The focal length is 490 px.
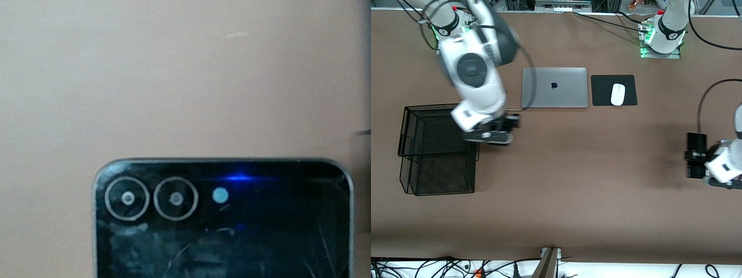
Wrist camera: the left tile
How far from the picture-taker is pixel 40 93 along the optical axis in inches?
16.72

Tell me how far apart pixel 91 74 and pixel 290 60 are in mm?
165

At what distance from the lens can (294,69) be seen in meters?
0.404

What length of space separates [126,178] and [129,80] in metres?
0.281

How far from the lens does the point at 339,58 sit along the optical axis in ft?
1.312

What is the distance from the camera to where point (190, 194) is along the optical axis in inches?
5.56

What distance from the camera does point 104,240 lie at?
14.4cm

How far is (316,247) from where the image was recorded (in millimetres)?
135

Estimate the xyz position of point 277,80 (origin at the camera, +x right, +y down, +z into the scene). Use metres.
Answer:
(0.078, -0.049, 0.406)

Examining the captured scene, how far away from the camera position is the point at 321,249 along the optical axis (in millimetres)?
135

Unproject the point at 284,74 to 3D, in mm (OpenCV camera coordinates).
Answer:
(84, -55, 405)

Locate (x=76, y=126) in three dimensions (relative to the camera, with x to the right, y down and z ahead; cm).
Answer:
(-8.9, -0.9, 42.5)

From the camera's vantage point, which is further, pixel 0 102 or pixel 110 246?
pixel 0 102

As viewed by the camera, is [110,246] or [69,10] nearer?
[110,246]

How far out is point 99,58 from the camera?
1.371 ft

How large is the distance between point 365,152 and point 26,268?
31.3 centimetres

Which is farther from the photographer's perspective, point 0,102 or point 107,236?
point 0,102

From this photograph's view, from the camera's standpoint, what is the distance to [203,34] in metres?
0.409

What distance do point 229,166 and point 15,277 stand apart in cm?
36.0

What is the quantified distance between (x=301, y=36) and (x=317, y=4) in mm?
30
